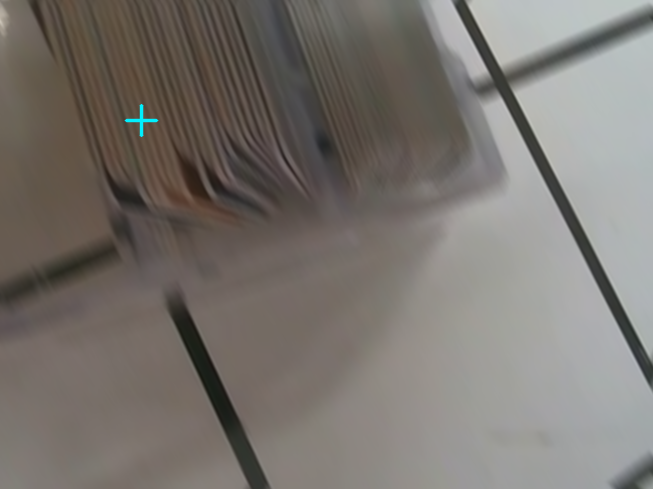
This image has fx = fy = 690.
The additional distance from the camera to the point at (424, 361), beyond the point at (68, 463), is 3 cm.
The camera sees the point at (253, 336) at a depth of 15 cm.
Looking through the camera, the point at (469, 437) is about 16 cm away.
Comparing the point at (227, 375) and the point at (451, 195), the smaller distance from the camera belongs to the point at (227, 375).
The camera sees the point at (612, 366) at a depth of 18 cm.
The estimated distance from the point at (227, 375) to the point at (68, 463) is 4 cm.
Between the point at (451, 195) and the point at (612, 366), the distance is 6 cm.
